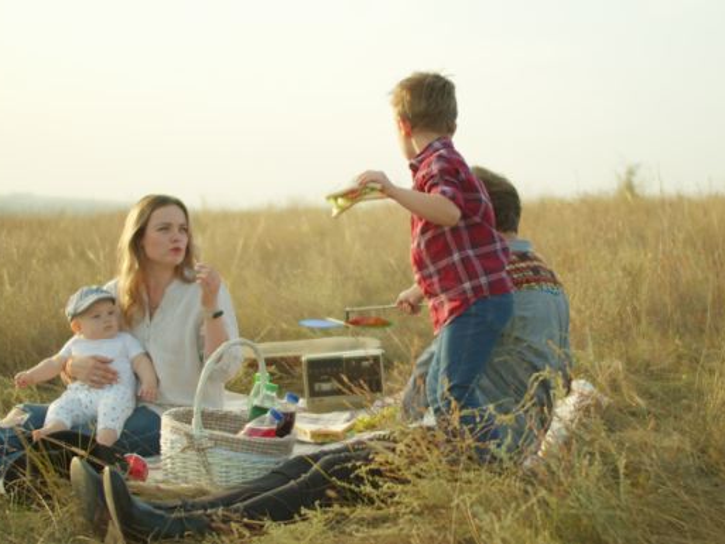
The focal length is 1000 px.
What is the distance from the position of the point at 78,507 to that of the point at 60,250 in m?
6.54

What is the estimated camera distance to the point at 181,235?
14.2 feet

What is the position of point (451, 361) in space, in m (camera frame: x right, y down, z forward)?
(0.31, 0.31, 3.51)

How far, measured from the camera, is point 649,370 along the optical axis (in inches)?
211

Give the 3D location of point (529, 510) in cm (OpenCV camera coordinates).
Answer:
(45, 65, 269)

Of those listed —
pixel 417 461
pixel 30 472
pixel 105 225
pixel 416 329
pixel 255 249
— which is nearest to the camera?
pixel 417 461

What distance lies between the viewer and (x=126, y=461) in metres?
3.84

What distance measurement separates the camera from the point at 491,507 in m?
2.71

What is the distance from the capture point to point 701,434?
3.34 meters

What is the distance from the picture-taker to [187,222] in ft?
14.5

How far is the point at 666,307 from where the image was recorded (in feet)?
20.1

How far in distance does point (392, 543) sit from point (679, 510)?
803 millimetres

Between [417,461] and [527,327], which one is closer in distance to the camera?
[417,461]

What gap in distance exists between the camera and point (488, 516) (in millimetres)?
2524

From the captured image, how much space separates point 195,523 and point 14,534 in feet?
2.02

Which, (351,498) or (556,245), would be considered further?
(556,245)

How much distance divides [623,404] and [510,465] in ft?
6.97

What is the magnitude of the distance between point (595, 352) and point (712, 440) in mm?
2165

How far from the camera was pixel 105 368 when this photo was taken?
13.7ft

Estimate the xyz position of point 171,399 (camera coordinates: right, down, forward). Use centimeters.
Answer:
(-83, 55, 433)

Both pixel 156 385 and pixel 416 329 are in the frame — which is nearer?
pixel 156 385

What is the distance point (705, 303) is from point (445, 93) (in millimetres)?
3123

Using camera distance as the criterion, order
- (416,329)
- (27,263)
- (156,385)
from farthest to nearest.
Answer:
(27,263), (416,329), (156,385)
